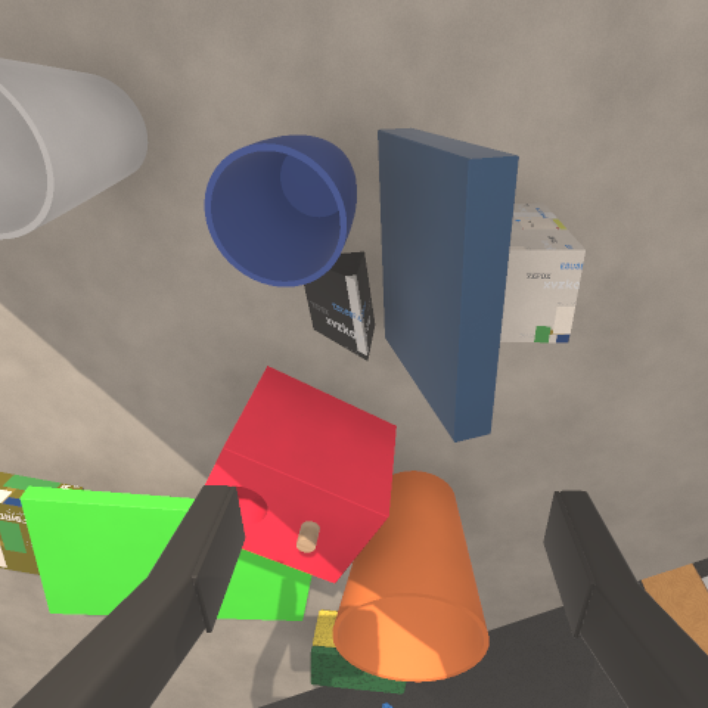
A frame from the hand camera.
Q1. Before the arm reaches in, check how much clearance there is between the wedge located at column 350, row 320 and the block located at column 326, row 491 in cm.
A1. 4

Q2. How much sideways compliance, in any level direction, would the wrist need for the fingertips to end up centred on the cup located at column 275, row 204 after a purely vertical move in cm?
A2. 8

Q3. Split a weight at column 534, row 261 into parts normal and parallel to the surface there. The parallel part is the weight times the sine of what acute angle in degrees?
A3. 0

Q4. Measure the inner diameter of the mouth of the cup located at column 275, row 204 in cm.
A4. 5

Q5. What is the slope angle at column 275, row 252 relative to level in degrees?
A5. 87

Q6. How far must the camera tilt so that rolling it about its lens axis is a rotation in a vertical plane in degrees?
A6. 59

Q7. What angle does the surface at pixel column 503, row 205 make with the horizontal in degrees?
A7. 21

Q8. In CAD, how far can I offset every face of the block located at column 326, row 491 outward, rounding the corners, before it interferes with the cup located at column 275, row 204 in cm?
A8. 10

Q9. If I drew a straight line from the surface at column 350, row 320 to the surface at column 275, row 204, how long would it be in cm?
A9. 7

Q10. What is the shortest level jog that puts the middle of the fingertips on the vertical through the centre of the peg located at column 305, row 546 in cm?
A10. 12

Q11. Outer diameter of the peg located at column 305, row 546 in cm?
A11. 1

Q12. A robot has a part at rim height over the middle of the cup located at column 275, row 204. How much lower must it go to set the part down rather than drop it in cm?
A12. 8

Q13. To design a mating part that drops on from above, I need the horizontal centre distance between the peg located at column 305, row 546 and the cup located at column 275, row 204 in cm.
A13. 17

